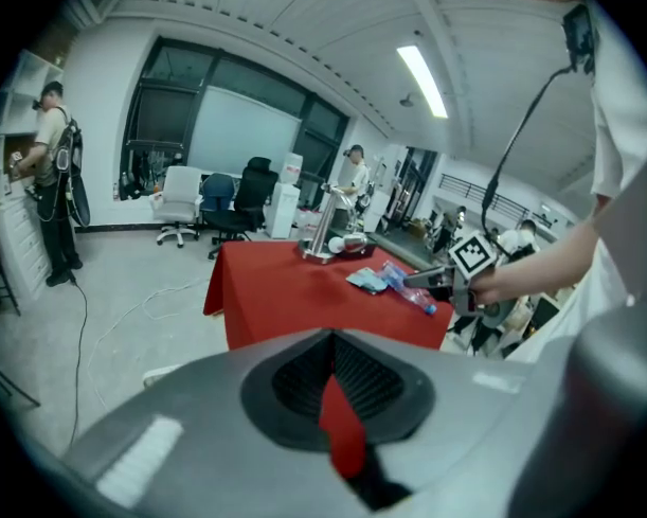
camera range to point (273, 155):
7.7 ft.
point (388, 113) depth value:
8.0 ft.
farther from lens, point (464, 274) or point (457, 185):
Point (457, 185).
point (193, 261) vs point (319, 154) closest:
Point (193, 261).
